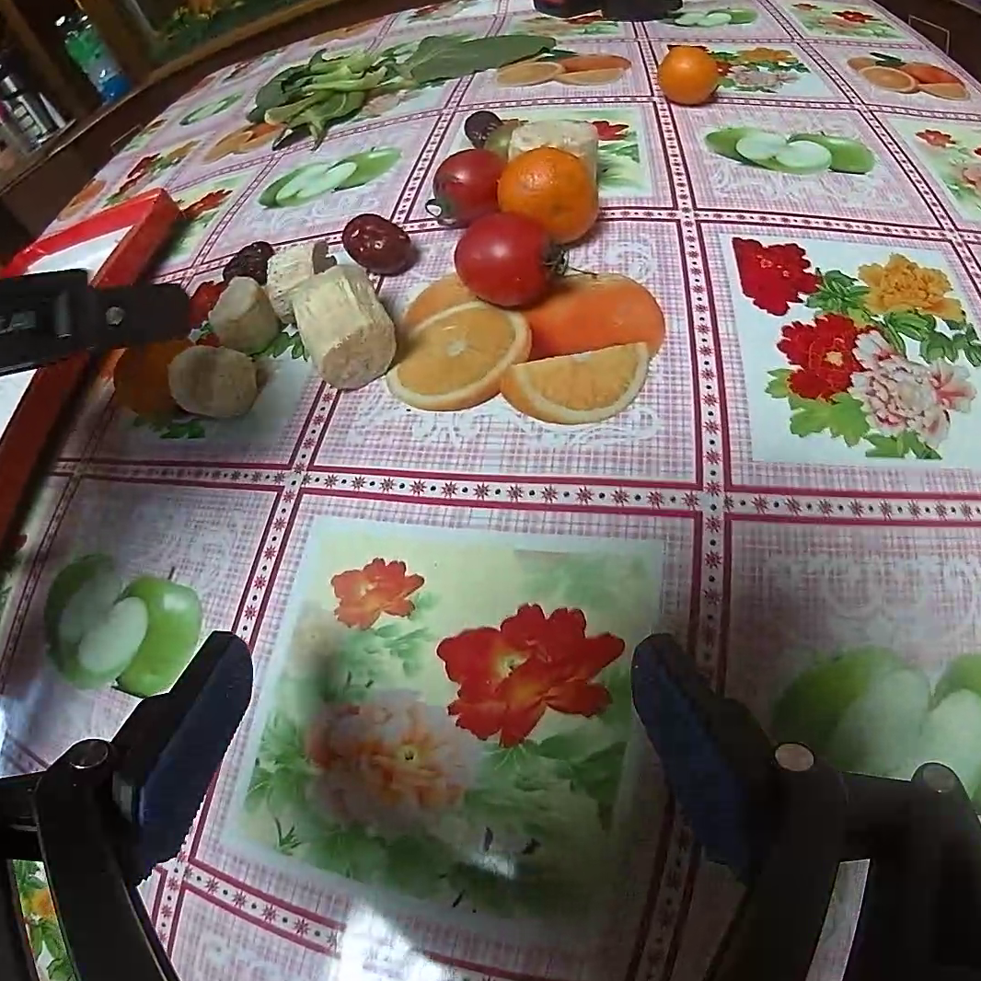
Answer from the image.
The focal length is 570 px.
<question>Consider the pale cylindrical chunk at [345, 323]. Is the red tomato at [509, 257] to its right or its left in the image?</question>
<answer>right</answer>
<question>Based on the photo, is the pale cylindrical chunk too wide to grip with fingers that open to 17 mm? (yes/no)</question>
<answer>yes</answer>
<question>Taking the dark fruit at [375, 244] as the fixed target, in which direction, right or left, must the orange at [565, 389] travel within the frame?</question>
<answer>left</answer>
